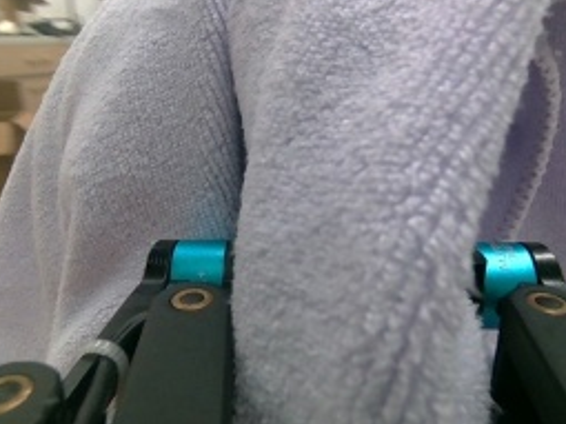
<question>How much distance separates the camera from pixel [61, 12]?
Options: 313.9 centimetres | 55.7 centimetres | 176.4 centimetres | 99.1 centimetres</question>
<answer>313.9 centimetres</answer>
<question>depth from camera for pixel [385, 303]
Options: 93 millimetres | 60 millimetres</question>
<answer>60 millimetres</answer>
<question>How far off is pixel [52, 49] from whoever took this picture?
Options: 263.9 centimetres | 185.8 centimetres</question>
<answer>263.9 centimetres</answer>
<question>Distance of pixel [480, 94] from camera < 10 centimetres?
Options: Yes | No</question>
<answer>Yes</answer>
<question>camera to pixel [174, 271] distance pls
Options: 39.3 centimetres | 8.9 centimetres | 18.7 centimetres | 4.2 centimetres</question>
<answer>8.9 centimetres</answer>
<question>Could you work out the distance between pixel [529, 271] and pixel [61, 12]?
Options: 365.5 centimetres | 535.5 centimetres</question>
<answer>365.5 centimetres</answer>
